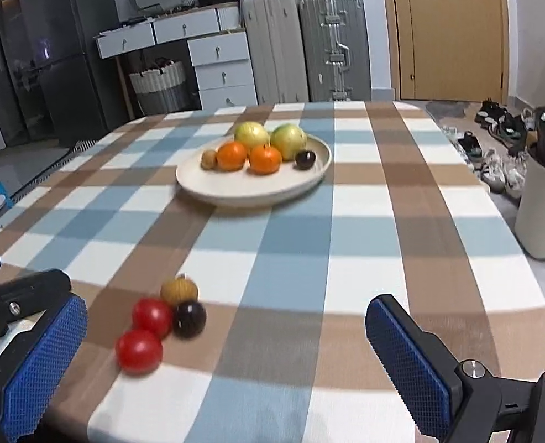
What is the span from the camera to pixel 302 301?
258 mm

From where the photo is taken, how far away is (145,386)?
0.199m

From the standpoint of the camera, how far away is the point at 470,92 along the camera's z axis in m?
2.097

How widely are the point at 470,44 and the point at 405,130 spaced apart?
2.120 m

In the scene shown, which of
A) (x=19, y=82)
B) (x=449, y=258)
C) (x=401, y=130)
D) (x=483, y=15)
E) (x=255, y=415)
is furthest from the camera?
(x=19, y=82)

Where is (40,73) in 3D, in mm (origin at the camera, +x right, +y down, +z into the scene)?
(-1726, -1117, 1947)

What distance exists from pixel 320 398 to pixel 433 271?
14.7 cm

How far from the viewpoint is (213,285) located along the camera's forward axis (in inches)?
11.06

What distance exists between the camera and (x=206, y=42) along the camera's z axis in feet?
5.682

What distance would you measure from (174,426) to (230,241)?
18.9 centimetres

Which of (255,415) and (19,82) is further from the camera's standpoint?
(19,82)

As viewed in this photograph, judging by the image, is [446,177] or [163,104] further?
[163,104]

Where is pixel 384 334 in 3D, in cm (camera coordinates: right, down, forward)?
(3.7, 3.6, 10.1)

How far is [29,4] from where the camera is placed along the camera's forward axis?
1.594 meters

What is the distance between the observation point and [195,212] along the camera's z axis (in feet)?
1.262

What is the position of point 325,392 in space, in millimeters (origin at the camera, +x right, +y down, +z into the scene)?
(36, 106, 190)

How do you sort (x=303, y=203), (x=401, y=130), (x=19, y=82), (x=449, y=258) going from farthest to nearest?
1. (x=19, y=82)
2. (x=401, y=130)
3. (x=303, y=203)
4. (x=449, y=258)

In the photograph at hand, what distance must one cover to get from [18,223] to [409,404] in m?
0.532

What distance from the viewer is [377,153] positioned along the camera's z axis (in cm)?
46.8

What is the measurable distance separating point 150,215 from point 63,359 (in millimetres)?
321

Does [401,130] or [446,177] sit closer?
[446,177]

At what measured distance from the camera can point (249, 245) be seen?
1.062 ft

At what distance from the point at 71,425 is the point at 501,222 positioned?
421 mm
